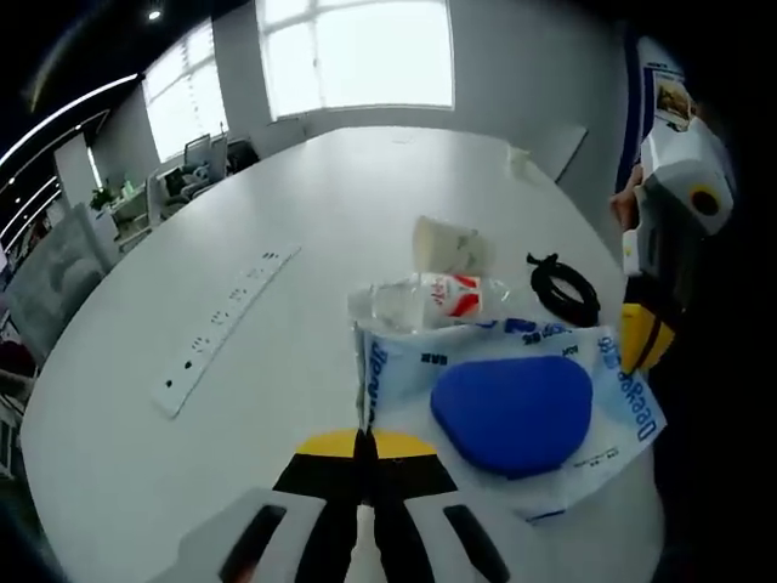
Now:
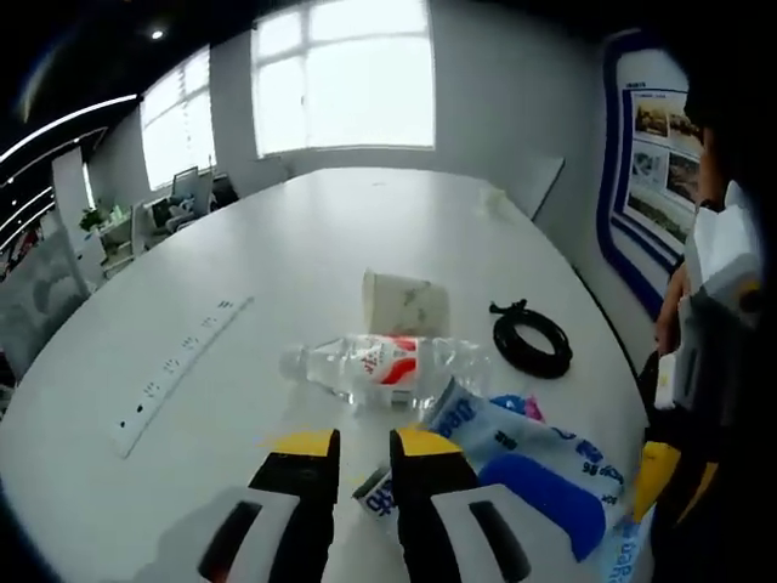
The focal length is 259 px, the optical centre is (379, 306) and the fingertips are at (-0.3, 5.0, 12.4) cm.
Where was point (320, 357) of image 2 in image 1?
[387, 294]
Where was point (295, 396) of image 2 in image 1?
[354, 338]
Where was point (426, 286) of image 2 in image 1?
[474, 233]
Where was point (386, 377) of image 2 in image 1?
[454, 310]
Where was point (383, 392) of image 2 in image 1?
[450, 325]
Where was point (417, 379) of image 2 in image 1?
[481, 312]
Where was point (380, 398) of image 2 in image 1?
[447, 331]
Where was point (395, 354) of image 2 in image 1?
[460, 289]
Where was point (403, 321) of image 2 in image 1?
[456, 263]
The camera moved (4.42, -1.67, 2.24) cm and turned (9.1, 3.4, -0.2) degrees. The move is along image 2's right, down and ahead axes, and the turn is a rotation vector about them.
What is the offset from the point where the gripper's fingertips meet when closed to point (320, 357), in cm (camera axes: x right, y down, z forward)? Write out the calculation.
Same point in image 1: (387, 294)
Lens distortion: small
Without the rotation = (387, 294) rotated by (-9.1, -3.4, 0.2) degrees = (372, 335)
Shift in x = 372 − 320 = 52 px
Pixels from centre = 372 − 379 = -7 px
Depth = (focal length × move right − pixels from centre × move ahead) / shift = (259 × 4.42 − (-7) × 2.24) / 52 = (1144.78 − (-15.68)) / 52 = 1160.46 / 52 = 22.3 cm
Right of the camera ≈ -5.3 cm
Down from the camera ≈ 4.5 cm
From the fingertips = (right, down, depth) − fingertips = (-5.3, 4.5, 22.3) − (-0.3, 5.0, 12.4) = (-5.0, -0.5, 9.9) cm
Between the fingers? no
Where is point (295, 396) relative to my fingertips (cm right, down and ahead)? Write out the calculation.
Same point in image 1: (354, 338)
Lens distortion: too large to triangulate
Estimated depth ≈ 23.0 cm
Right of the camera ≈ -8.1 cm
Down from the camera ≈ 8.7 cm
From the fingertips = (right, down, depth) − fingertips = (-8.1, 8.7, 23.0) − (-0.3, 5.0, 12.4) = (-7.8, 3.7, 10.6) cm
Between the fingers? no
